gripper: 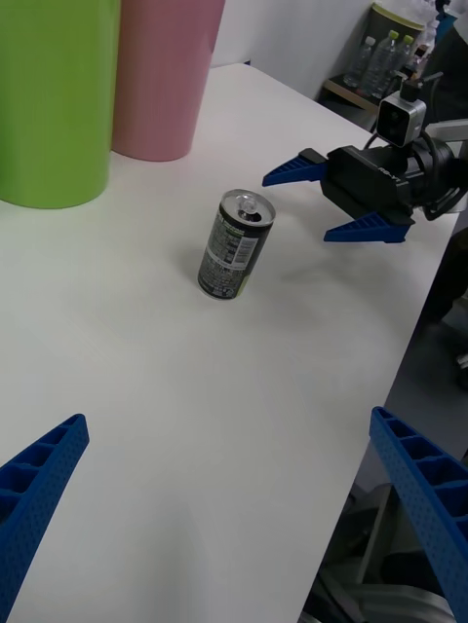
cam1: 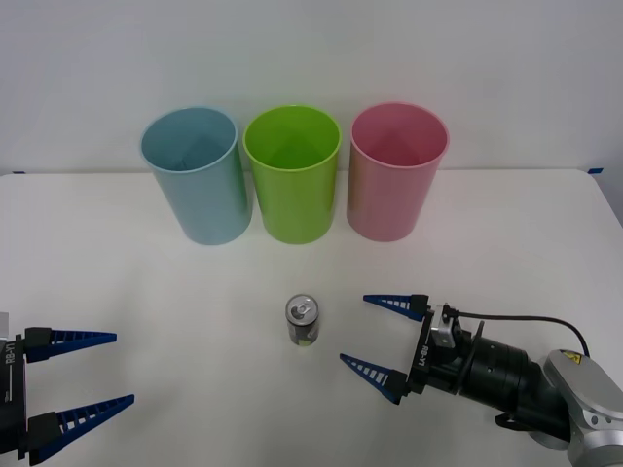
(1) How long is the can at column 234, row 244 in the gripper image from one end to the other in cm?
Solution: About 11.2 centimetres.
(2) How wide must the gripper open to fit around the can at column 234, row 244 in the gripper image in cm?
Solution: About 5.1 centimetres.
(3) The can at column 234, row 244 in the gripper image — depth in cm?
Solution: About 34.9 centimetres.
